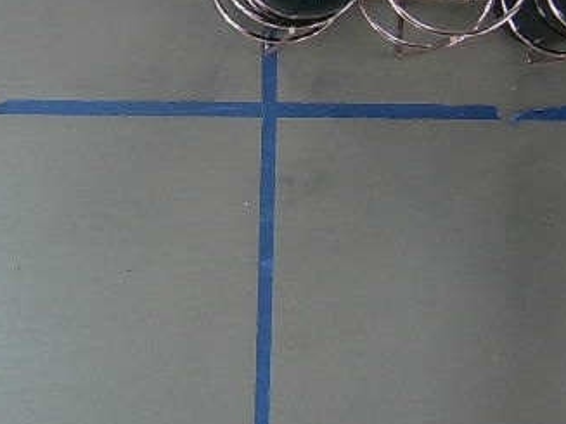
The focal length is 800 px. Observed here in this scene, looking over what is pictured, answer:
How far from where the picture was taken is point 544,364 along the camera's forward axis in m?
0.568

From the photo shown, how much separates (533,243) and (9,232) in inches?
13.93

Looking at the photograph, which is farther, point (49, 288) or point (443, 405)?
point (443, 405)

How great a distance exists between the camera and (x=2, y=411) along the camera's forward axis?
0.533 metres

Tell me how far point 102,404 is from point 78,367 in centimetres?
3.0

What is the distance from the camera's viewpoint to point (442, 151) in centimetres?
54.8

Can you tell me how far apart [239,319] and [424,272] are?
12.9 centimetres

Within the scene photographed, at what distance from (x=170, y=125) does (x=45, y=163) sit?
87mm

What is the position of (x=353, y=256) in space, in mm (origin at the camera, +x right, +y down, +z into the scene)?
(47, 30, 548)

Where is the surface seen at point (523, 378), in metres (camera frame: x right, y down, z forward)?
(0.163, 0.113, 0.567)

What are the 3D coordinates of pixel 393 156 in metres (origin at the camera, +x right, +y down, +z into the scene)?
(0.074, -0.037, 0.545)

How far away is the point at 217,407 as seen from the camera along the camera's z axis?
54.8 cm

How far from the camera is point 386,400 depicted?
559 millimetres

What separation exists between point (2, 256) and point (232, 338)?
0.539 ft

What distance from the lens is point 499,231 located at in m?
0.557

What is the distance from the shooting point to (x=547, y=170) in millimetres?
556

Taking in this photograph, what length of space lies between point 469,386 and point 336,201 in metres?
0.157

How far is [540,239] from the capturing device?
560 mm

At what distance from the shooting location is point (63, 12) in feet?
1.685

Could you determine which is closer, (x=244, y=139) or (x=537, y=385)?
(x=244, y=139)
